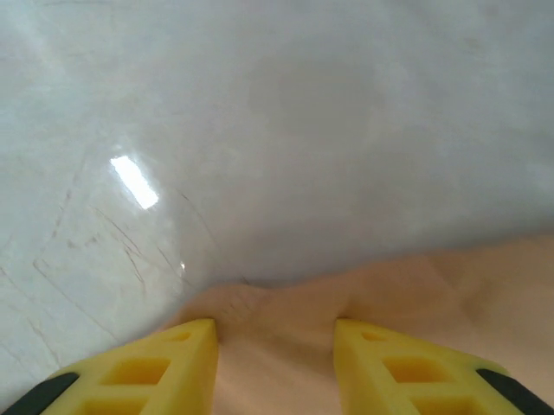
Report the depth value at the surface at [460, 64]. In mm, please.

Estimated at 74 mm.

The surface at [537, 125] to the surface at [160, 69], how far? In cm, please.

My estimate is 8.8 cm.

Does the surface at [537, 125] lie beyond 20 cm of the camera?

No.

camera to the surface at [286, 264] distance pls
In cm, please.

I'd estimate 9.2 cm.

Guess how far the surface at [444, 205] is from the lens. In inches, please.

Looks like 3.3 in.

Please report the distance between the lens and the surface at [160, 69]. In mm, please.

Close to 80 mm.

